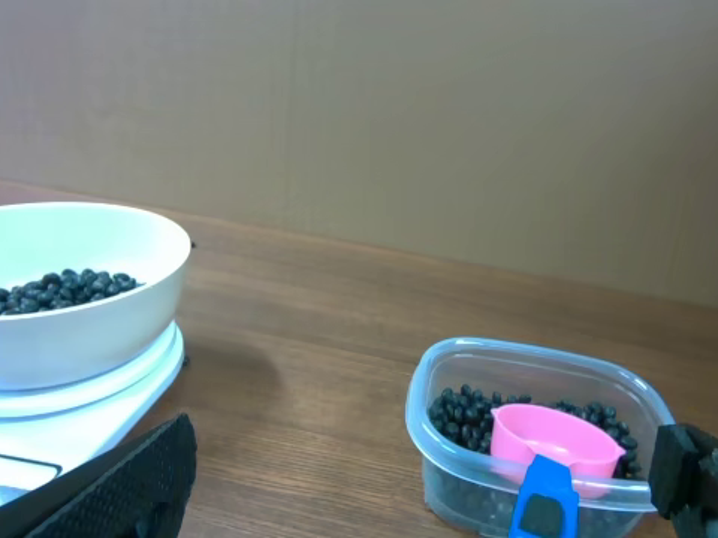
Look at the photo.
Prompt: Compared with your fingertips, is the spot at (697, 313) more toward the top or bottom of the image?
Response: top

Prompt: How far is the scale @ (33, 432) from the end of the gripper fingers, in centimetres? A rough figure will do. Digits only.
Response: 29

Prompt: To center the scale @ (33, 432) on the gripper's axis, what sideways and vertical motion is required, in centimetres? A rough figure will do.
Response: left by 23, then down by 13

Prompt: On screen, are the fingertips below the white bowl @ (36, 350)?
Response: yes

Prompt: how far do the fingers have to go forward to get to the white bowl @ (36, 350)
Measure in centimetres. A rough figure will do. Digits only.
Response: 14

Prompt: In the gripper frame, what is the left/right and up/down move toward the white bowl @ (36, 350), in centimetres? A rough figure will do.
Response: left by 21, then down by 7

